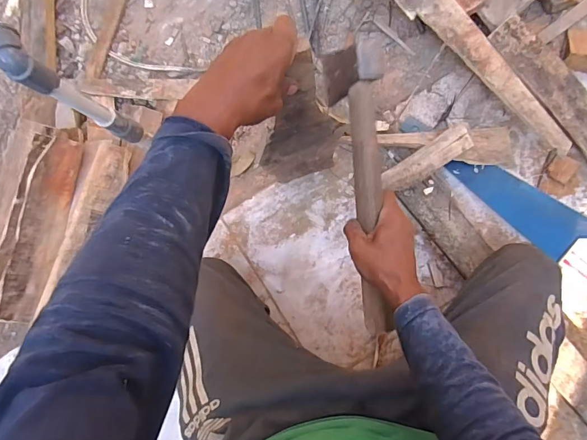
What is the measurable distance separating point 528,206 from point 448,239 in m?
0.203

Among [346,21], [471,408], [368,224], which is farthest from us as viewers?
[346,21]

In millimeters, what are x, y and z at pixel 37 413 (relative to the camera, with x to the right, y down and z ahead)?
(-144, 112, 248)

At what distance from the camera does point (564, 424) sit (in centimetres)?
69.1

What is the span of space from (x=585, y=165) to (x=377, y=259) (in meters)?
0.587

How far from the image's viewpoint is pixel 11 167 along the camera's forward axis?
32.04 inches

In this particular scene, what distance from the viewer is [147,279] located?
309mm

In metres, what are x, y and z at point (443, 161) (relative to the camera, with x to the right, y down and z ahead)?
(0.276, -0.107, 0.703)

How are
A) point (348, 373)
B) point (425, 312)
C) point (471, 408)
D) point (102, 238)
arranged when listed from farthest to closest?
1. point (348, 373)
2. point (425, 312)
3. point (471, 408)
4. point (102, 238)

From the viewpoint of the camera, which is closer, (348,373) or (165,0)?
(348,373)

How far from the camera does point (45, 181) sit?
2.600ft

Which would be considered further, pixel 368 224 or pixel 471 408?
pixel 368 224

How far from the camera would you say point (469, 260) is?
2.258 feet

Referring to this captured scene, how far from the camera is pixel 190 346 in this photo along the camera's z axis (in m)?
0.608

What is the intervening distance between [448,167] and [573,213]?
258 millimetres

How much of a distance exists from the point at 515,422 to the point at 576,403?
17.89 inches

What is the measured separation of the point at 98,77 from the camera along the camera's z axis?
97.7cm

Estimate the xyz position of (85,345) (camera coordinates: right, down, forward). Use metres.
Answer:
(-0.131, 0.081, 0.276)

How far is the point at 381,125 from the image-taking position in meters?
0.749

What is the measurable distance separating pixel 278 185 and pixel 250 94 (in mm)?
455

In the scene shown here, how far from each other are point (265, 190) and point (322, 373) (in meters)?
0.391

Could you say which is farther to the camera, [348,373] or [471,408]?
[348,373]

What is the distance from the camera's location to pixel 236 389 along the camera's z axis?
0.556 metres
